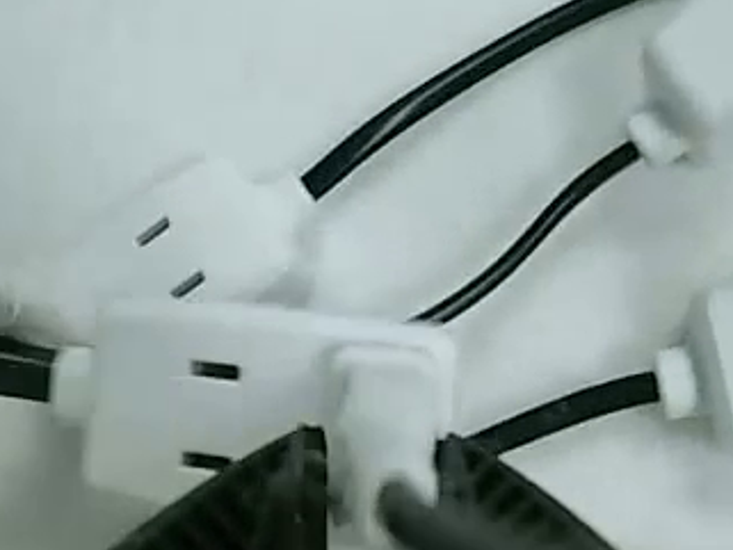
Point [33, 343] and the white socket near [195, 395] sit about 1.2 inches from each other.
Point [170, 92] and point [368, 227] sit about 2.1 inches from each other.
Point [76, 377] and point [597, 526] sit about 3.6 inches from each other.
